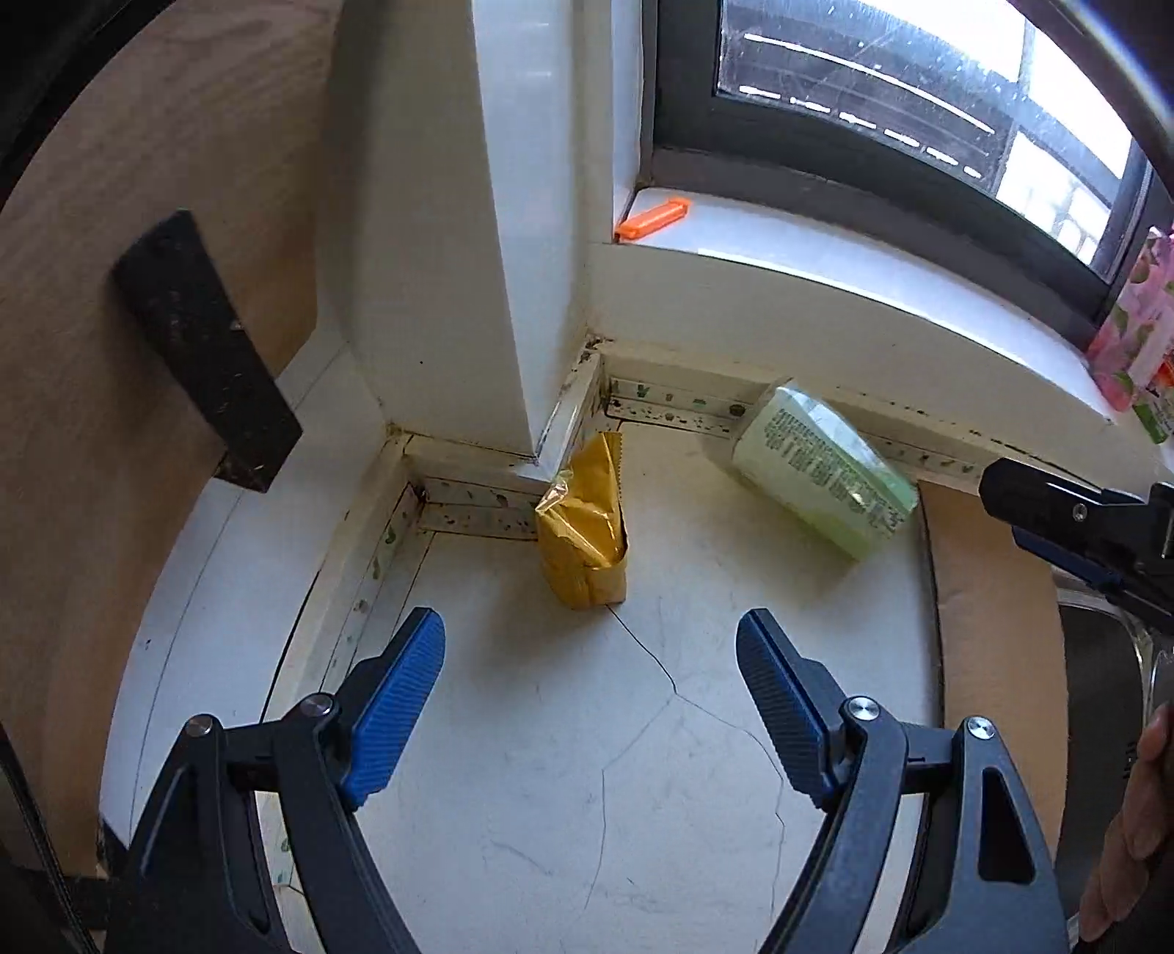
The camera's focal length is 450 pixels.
If the picture were mirrored top-to-bottom, would the crumpled yellow wrapper then sit nearer the bottom edge than the orange clip? Answer: no
If the picture were flipped upside down, would the orange clip be above the crumpled yellow wrapper? Answer: no
